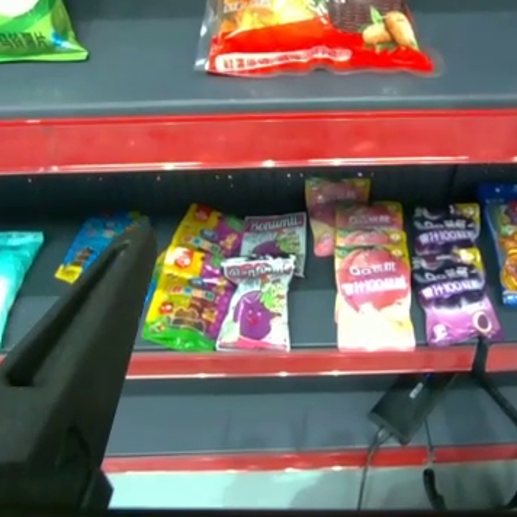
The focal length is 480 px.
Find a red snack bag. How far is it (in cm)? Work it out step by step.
Location: (279, 32)
Edges: (204, 34), (414, 34)
Apparent size = 414 - 204 = 210 px
Physical size ≈ 16.4 cm
Depth = focal length × physical size / apparent size = 480 × 16.4 / 210 = 37.5 cm
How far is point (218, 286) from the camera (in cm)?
72.2
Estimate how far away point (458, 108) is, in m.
0.351
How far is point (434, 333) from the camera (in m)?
0.681
